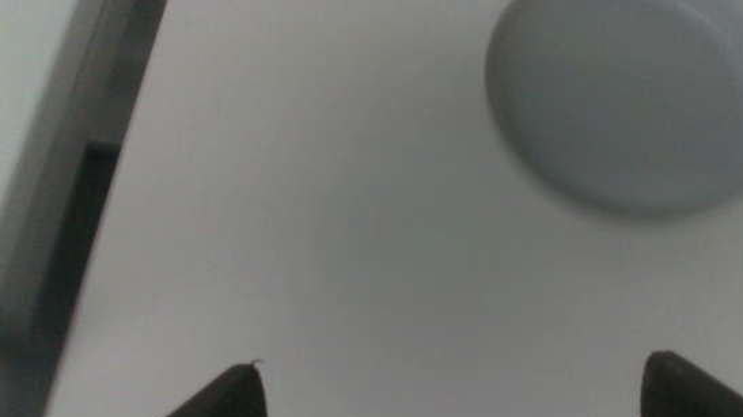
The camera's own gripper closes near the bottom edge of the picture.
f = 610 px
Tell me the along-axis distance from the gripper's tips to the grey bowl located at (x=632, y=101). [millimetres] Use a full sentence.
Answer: To be level with the grey bowl located at (x=632, y=101), the gripper must still advance 310mm.
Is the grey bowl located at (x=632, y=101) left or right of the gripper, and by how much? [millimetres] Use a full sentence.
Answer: To line the gripper up with the grey bowl located at (x=632, y=101), it needs to move 126mm right.
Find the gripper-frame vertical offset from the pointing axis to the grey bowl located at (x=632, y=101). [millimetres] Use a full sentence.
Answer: The up/down move of the end effector in its own frame that lines it up with the grey bowl located at (x=632, y=101) is 16mm up.
